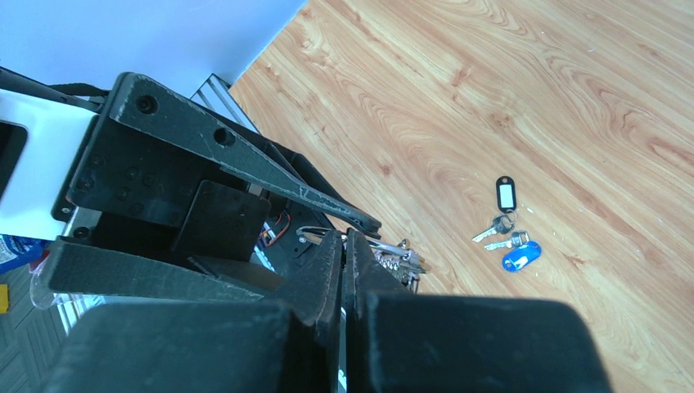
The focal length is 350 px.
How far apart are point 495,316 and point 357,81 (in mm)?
570

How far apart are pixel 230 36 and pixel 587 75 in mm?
585

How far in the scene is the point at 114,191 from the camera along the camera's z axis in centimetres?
15.0

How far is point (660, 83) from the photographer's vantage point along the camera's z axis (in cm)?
40.9

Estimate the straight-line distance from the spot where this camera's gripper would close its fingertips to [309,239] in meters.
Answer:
0.390

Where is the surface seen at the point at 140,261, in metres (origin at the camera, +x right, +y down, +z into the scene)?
(-0.086, 0.028, 0.147)

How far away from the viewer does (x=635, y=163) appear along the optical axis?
40.4 cm

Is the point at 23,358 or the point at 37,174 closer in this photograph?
the point at 37,174

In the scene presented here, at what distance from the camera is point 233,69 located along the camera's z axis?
2.347 ft

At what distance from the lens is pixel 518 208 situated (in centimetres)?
44.3

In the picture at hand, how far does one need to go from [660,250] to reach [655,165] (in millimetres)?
95

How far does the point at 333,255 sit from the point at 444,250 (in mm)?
390

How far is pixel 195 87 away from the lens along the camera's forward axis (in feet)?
2.283

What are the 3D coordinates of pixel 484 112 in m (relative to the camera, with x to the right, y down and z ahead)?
(0.194, -0.113, 0.481)

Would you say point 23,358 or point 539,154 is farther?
point 23,358

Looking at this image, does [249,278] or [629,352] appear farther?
[629,352]

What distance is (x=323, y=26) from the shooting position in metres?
0.614

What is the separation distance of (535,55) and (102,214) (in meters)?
0.520

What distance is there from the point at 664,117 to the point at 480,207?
22.5cm

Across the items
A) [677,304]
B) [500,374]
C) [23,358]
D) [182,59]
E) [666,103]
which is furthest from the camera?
[23,358]

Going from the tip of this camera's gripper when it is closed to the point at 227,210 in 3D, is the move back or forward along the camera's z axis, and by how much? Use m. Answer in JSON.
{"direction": "forward", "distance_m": 0.040}

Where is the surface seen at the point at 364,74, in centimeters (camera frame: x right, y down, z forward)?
(3.4, -19.2, 56.5)

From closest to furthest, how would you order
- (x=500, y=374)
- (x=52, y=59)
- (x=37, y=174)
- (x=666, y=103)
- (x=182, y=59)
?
(x=500, y=374)
(x=37, y=174)
(x=666, y=103)
(x=52, y=59)
(x=182, y=59)

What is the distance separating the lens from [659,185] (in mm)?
392

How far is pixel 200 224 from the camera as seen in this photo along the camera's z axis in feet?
0.590

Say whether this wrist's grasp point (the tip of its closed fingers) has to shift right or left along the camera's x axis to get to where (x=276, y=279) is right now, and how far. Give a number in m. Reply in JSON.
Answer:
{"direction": "left", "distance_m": 0.029}

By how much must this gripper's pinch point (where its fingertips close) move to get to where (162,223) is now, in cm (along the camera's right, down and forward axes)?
(-8.1, -0.4, 1.9)
